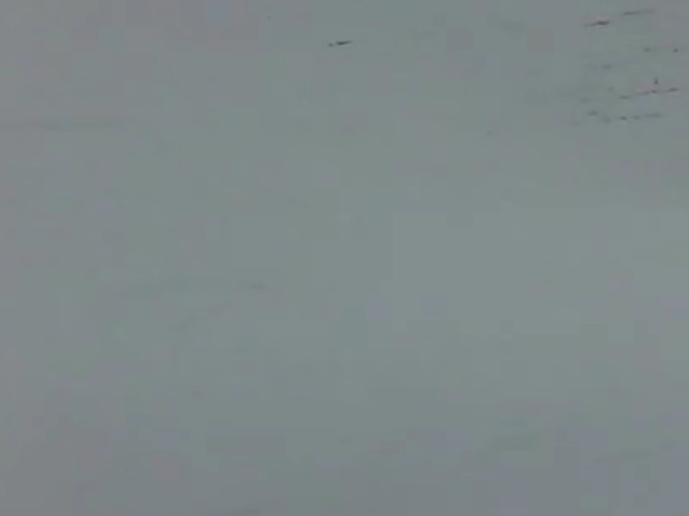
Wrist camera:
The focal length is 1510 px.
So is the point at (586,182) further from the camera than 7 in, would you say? Yes
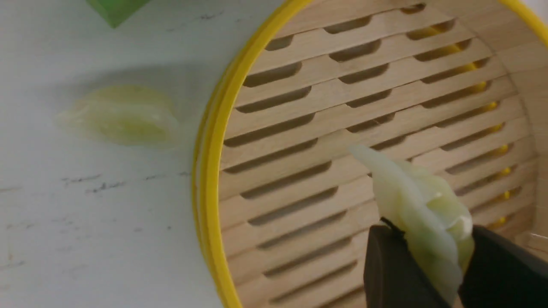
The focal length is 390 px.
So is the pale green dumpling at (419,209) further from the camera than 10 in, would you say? No
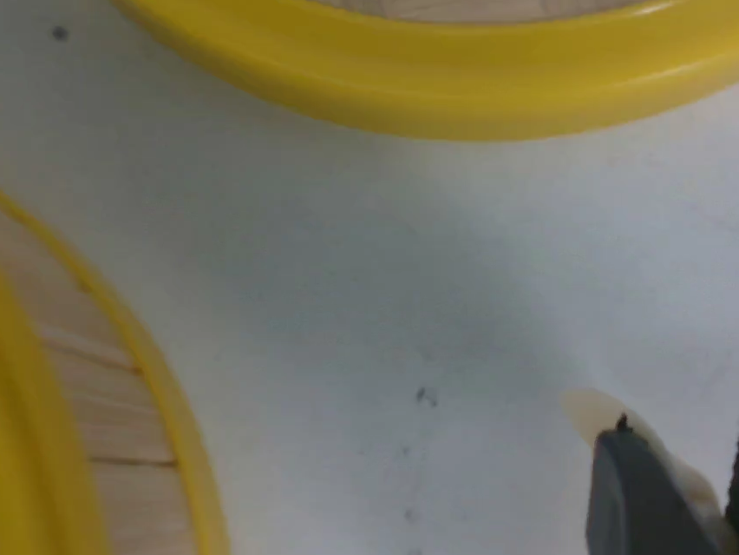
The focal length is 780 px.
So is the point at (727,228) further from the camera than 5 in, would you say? Yes
